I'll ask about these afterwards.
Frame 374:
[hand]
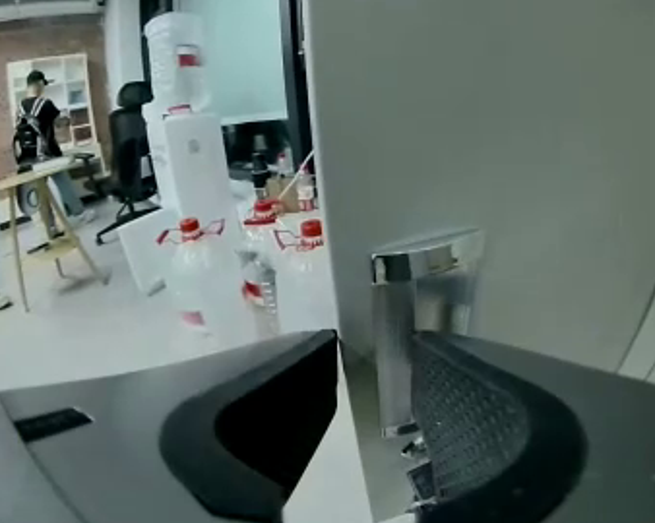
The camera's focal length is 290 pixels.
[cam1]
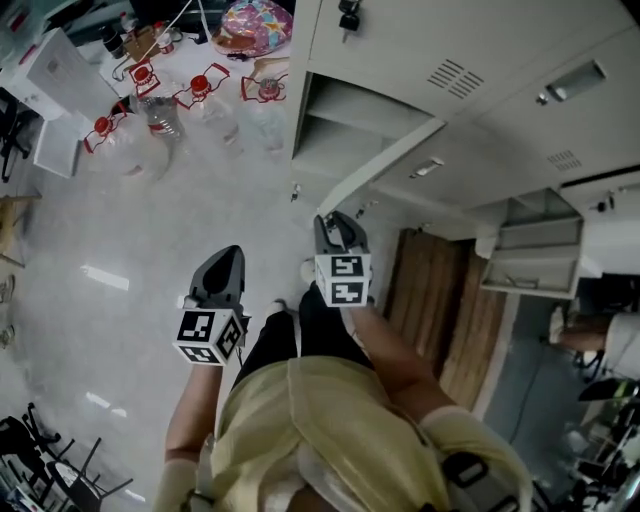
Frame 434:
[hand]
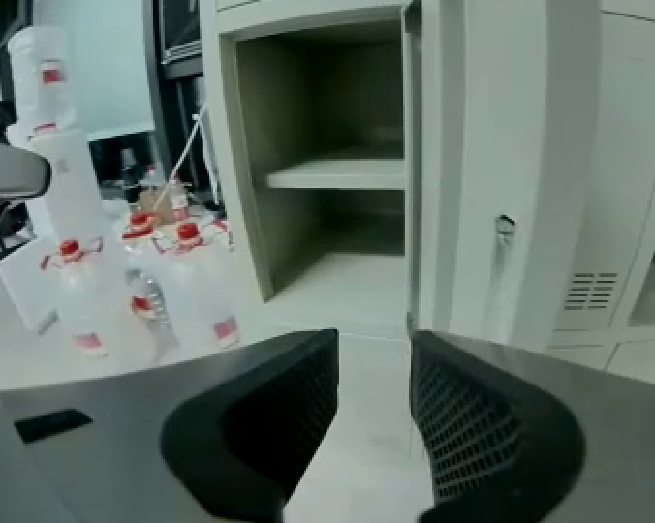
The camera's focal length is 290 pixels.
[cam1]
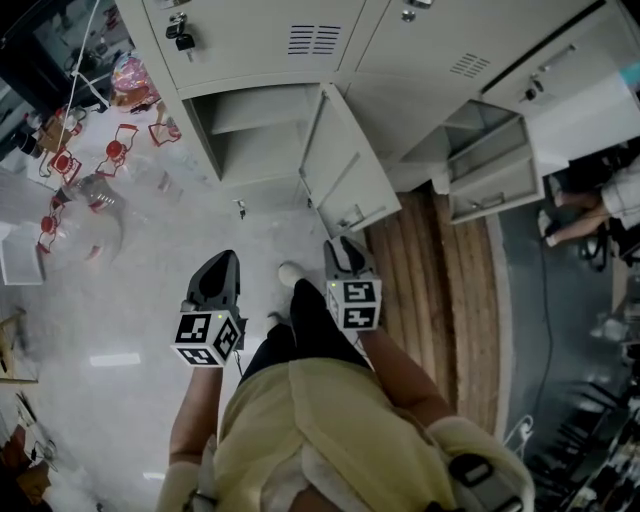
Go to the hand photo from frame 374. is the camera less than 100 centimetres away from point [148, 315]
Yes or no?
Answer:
No.
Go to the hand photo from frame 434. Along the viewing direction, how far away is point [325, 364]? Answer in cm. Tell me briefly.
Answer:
It's roughly 10.6 centimetres from the lens.
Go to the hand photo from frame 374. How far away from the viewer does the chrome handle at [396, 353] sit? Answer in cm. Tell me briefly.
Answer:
I'd estimate 11.8 centimetres.
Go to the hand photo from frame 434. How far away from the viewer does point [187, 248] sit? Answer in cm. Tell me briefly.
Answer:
84.0 centimetres or so.
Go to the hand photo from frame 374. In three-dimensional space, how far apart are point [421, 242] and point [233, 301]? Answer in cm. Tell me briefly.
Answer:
Close to 100.8 centimetres.
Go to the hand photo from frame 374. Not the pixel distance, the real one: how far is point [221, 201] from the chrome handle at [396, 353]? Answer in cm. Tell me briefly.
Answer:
Around 144.1 centimetres, point to point.
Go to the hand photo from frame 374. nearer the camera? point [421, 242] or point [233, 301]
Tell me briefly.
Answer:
Pretty sure it's point [421, 242].
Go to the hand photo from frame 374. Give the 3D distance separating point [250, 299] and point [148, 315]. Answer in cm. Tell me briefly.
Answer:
I get 65.7 centimetres.
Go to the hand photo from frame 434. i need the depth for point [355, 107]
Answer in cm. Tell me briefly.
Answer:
66.9 centimetres.
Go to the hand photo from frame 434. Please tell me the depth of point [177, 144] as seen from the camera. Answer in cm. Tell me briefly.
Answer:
Approximately 131.0 centimetres.
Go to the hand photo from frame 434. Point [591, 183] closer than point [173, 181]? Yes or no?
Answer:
Yes.
